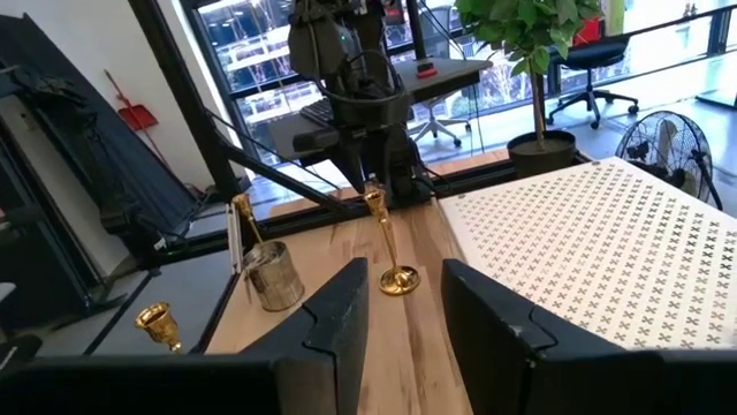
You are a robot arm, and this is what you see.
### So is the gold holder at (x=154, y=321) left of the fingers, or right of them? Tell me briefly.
left

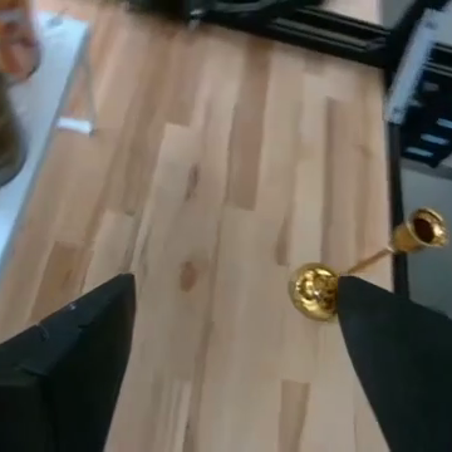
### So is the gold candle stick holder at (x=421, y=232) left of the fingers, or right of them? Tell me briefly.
right

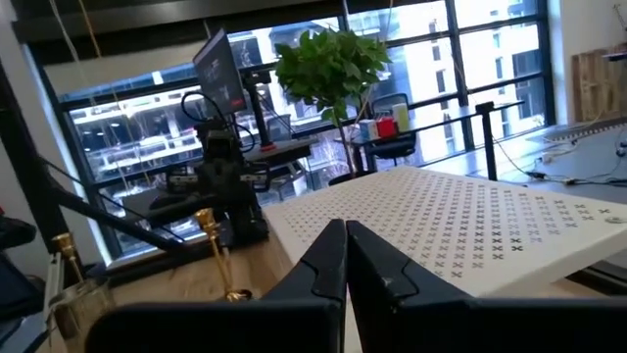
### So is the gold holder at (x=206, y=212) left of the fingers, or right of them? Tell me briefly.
left

